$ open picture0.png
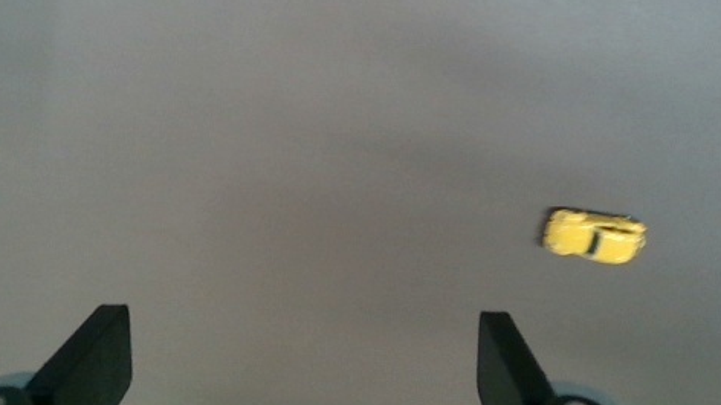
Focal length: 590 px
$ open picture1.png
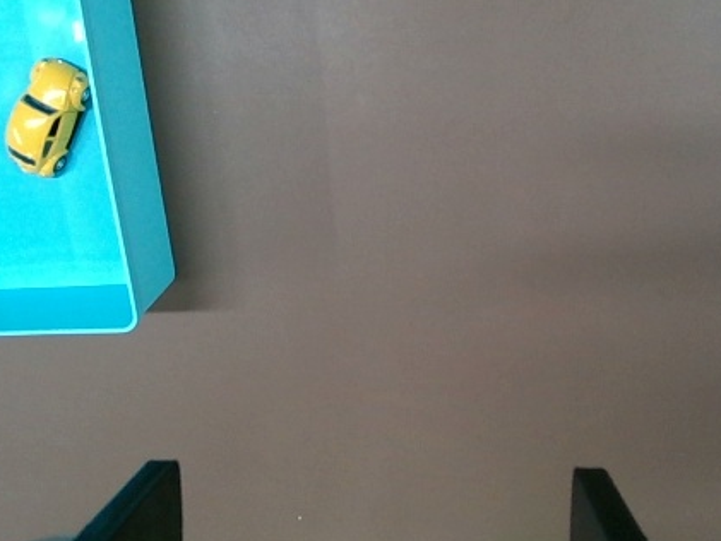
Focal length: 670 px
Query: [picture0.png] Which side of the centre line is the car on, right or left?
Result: Right
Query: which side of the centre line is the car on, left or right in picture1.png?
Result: Left
